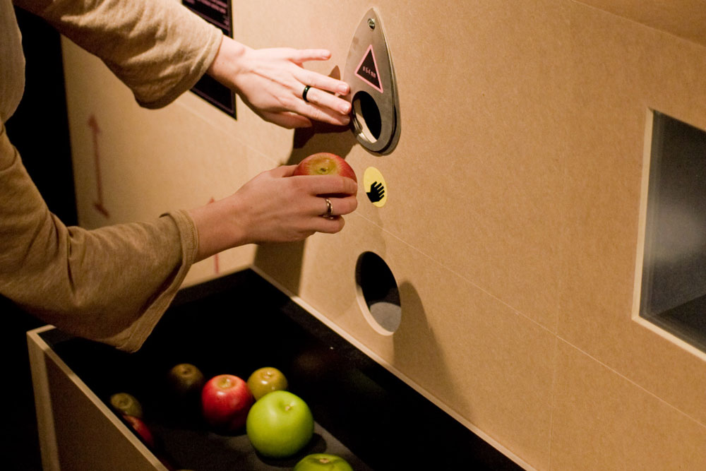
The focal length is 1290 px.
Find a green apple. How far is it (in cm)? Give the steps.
Pixel: (279, 424)
Endpoints: (250, 443), (308, 406)
Size in pixels = sqrt((308 - 250)**2 + (443 - 406)**2) = 69 px
Real size ~ 8.6 cm
Distance from the camera = focal length * real size / size in pixels = 1290 * 8.6 / 69 = 160.8 cm
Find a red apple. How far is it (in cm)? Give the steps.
Pixel: (325, 166)
Endpoints: (297, 165), (352, 168)
Size in pixels = sqrt((352 - 297)**2 + (168 - 165)**2) = 55 px
Real size ~ 6.5 cm
Distance from the camera = focal length * real size / size in pixels = 1290 * 6.5 / 55 = 152.5 cm
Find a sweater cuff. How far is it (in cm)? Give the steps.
Pixel: (171, 287)
Endpoints: (134, 351), (192, 219)
Size in pixels = sqrt((192 - 134)**2 + (351 - 219)**2) = 144 px
Real size ~ 16.0 cm
Distance from the camera = focal length * real size / size in pixels = 1290 * 16.0 / 144 = 143.3 cm
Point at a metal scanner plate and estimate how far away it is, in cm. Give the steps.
Pixel: (373, 87)
Endpoints: (368, 10), (378, 152)
Size in pixels = sqrt((378 - 368)**2 + (152 - 10)**2) = 142 px
Real size ~ 16.8 cm
Distance from the camera = focal length * real size / size in pixels = 1290 * 16.8 / 142 = 152.6 cm
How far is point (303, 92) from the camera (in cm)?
157.2
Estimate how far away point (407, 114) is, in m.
1.49
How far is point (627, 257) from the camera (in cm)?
129.1
